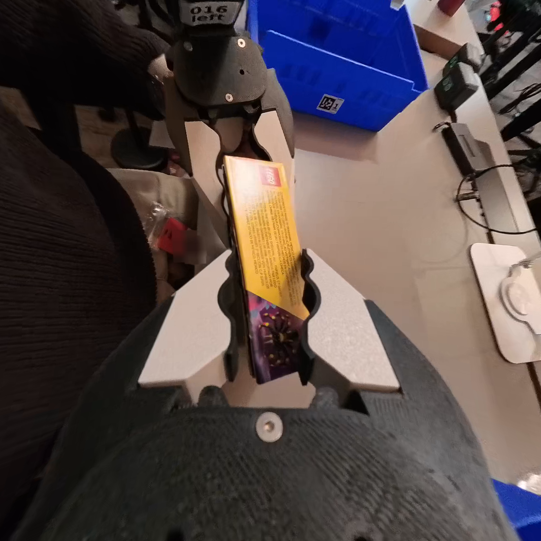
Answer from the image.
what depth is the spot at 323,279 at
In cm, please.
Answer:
10.3 centimetres
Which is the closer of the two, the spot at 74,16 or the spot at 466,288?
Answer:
the spot at 74,16
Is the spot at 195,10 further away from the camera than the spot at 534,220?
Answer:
no
